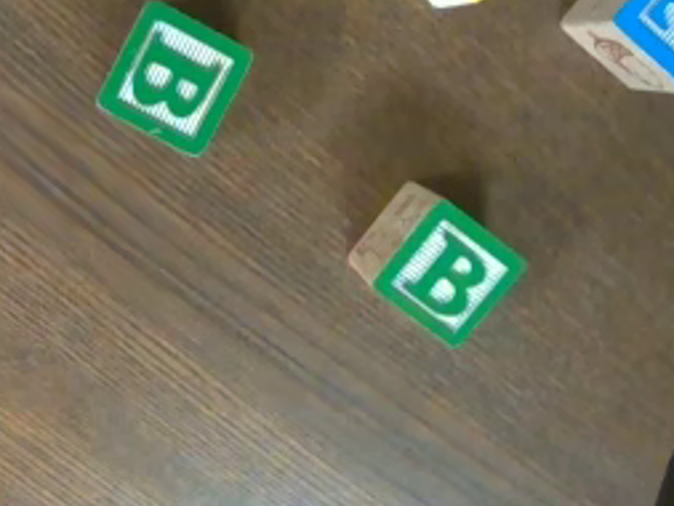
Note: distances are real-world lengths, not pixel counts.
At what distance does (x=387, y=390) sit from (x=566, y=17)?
120 mm

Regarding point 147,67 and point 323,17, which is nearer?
point 147,67

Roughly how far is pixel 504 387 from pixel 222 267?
9.5 cm

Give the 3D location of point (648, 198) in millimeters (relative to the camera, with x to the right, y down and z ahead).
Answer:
(90, -17, 275)

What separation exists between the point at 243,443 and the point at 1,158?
11.3 centimetres

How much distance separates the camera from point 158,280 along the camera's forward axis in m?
0.253

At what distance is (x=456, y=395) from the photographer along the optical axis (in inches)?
10.94

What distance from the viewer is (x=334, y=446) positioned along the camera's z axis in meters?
0.274

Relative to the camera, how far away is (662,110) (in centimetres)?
26.9

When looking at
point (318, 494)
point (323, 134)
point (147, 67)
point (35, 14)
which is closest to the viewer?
point (147, 67)

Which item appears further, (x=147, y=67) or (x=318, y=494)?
(x=318, y=494)

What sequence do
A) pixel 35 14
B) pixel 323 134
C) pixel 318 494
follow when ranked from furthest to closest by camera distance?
1. pixel 318 494
2. pixel 323 134
3. pixel 35 14

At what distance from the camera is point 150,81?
0.688 feet

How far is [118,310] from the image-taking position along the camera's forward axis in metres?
0.252

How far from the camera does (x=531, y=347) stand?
27.9 cm

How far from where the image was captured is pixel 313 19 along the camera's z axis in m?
0.244

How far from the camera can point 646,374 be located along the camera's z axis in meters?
0.287

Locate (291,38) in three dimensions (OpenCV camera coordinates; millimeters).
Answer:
(-13, -61, 244)

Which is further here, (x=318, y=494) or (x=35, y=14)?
(x=318, y=494)

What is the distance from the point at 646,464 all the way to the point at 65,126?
0.207 m

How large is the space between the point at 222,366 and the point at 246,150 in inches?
2.58

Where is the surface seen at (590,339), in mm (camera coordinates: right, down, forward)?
(75, 26, 281)

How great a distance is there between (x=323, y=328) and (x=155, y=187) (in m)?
0.066
